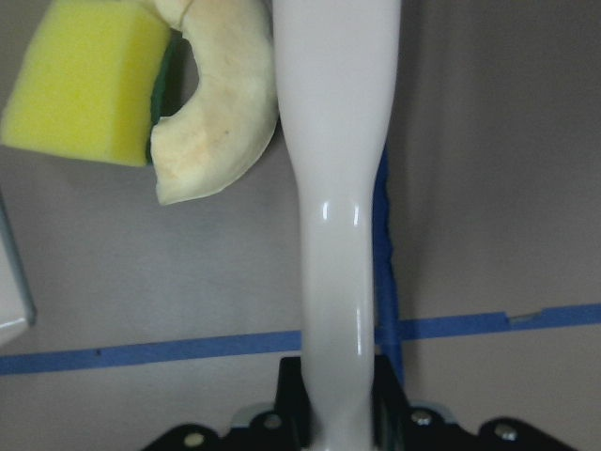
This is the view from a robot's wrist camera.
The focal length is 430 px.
estimated depth of the spot at pixel x=252, y=51: 6.4 inches
the spot at pixel x=473, y=36 to the spot at pixel x=267, y=54 straight line: 3.5 inches
measured depth of the spot at pixel x=430, y=13: 7.1 inches
Euclidean distance the spot at pixel x=5, y=423 to the spot at pixel x=452, y=202: 9.5 inches
